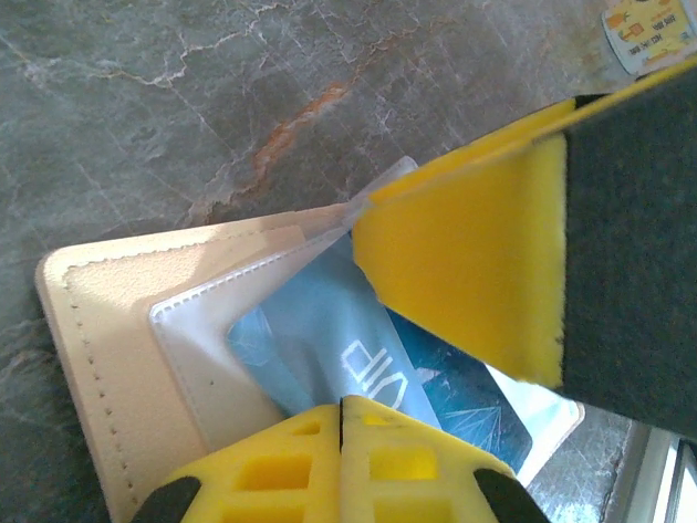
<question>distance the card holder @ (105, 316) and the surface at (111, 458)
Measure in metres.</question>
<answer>~0.024 metres</answer>
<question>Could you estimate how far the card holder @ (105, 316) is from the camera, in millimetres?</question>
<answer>~77 millimetres</answer>
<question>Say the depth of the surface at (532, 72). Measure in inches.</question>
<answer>~10.7 inches</answer>
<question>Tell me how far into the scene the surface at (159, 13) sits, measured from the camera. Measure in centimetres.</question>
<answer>~10.8 centimetres</answer>
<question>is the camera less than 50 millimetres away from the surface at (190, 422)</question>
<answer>nope</answer>
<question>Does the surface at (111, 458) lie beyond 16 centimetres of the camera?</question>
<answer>nope</answer>
